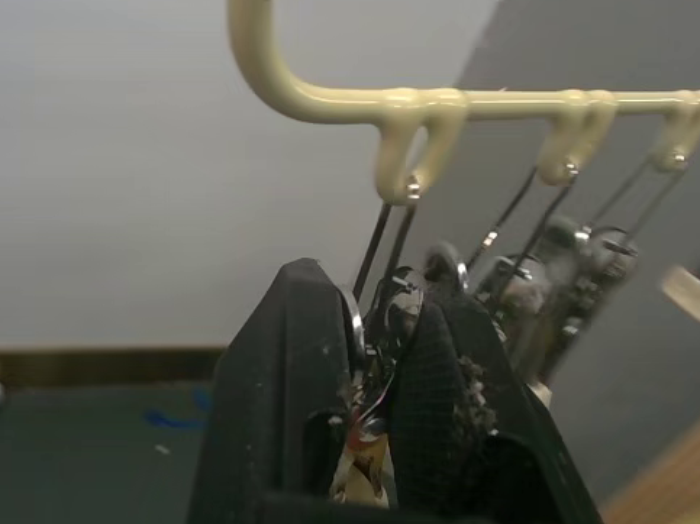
Distance of the spot at pixel (373, 403) from the lens (centimetres)? 8.8
What is the Euclidean distance between the spot at pixel (373, 403) and the spot at pixel (578, 154) (centimetres)? 8.9
Which object lies further away from the lens, the spot at pixel (323, 406) or the spot at pixel (387, 352)? spot at pixel (387, 352)
What depth would a depth sensor at the camera report for the spot at pixel (399, 426) (centimetres)? 8.2
Work out how far the spot at pixel (238, 55) is from the camera's viewpoint. Measure in centimetres. 9.1
Work out which of the spot at pixel (667, 142) and the spot at pixel (578, 154) is closer to the camera. spot at pixel (578, 154)
